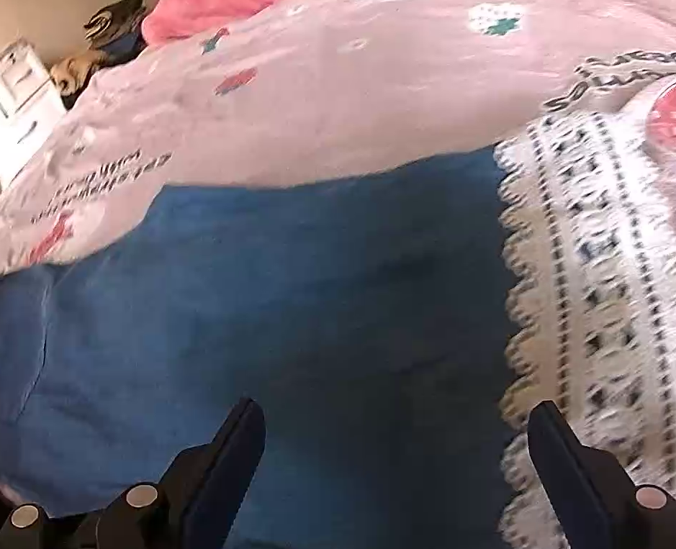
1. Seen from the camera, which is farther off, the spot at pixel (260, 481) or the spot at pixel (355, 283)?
the spot at pixel (355, 283)
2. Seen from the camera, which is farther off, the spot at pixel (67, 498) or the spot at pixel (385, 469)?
the spot at pixel (67, 498)
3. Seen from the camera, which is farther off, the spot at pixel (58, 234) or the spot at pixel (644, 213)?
the spot at pixel (58, 234)
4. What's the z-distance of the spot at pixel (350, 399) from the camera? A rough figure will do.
~16 cm
